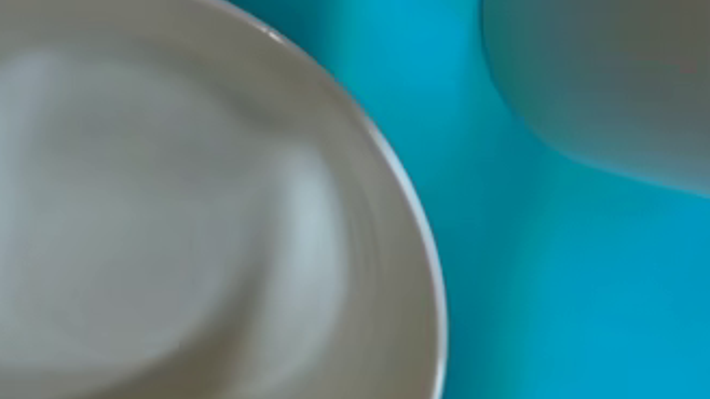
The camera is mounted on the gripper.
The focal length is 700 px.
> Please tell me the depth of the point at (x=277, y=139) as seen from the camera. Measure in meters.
approx. 0.145 m
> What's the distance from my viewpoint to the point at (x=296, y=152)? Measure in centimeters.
approx. 14.5 cm
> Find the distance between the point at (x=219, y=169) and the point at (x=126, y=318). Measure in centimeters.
approx. 4.0 cm
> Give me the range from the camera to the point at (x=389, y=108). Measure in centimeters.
approx. 14.9 cm
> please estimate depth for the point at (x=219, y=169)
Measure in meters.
approx. 0.147 m
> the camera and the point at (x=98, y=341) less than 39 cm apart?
yep
